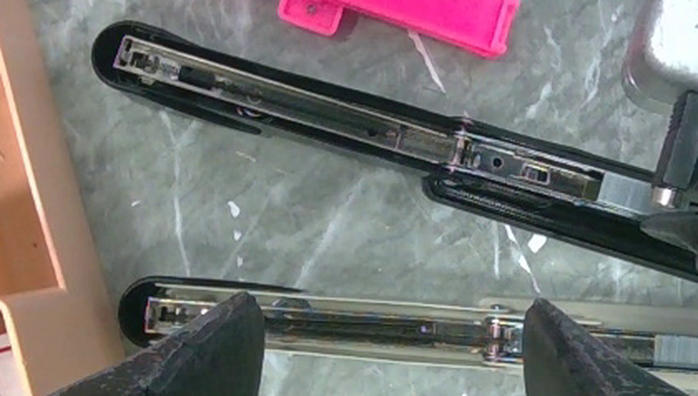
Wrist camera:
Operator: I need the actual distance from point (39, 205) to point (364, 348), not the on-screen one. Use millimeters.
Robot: 128 mm
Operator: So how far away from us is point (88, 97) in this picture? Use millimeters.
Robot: 306 mm
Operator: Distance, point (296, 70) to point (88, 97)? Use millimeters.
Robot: 85 mm
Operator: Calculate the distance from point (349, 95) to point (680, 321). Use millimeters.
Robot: 172 mm
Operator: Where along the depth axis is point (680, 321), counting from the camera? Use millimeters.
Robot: 298 mm
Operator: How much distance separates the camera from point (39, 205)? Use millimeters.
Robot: 261 mm
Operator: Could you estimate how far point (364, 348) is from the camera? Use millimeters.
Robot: 278 mm
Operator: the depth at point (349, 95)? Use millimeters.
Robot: 285 mm
